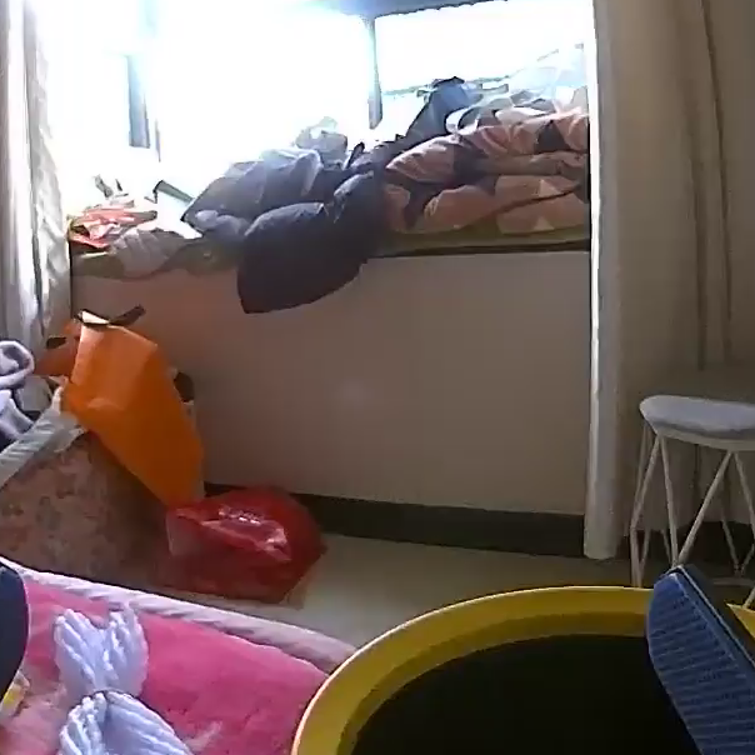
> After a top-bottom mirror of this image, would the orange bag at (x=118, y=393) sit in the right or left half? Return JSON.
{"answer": "left"}
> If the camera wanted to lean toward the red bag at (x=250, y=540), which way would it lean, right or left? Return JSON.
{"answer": "left"}
